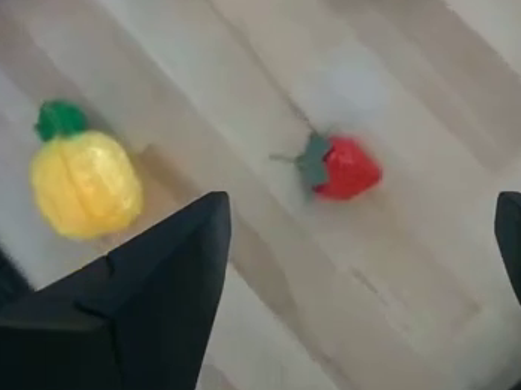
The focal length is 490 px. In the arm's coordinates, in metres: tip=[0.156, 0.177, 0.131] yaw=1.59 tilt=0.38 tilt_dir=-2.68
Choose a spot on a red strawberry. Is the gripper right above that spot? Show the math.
Red strawberry: at (341, 171)
Spot straight below the gripper: (399, 160)
Gap right in the image ≈ -0.025 m
Gap up in the image ≈ -0.003 m
Image right, in the arm's axes = (cos(yaw), sin(yaw)) = (cos(1.59), sin(1.59)) = (-0.019, 1.000)
Image up, in the arm's axes = (-sin(yaw), cos(yaw)) = (-1.000, -0.019)
Move = gap right × image right + gap up × image up = -0.025 × (-0.019, 1.000) + (-0.003) × (-1.000, -0.019) = (0.003, -0.025) m
Target = tip + move = (0.156, 0.177) + (0.003, -0.025) = (0.159, 0.152) m
Distance to move = √(0.003² + (-0.025)²) = 0.025 m
Lined up (within 0.02 m)? 0.025 ≥ 0.02, so no
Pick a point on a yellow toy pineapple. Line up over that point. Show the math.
Yellow toy pineapple: at (88, 192)
Spot straight below the gripper: (399, 160)
Gap right in the image ≈ -0.144 m
Gap up in the image ≈ -0.013 m
Image right, in the arm's axes = (cos(yaw), sin(yaw)) = (cos(1.59), sin(1.59)) = (-0.019, 1.000)
Image up, in the arm's axes = (-sin(yaw), cos(yaw)) = (-1.000, -0.019)
Move = gap right × image right + gap up × image up = -0.144 × (-0.019, 1.000) + (-0.013) × (-1.000, -0.019) = (0.016, -0.144) m
Target = tip + move = (0.156, 0.177) + (0.016, -0.144) = (0.172, 0.033) m
Distance to move = √(0.016² + (-0.144)²) = 0.145 m
Lined up to begin with (within 0.02 m)? 0.145 ≥ 0.02, so no
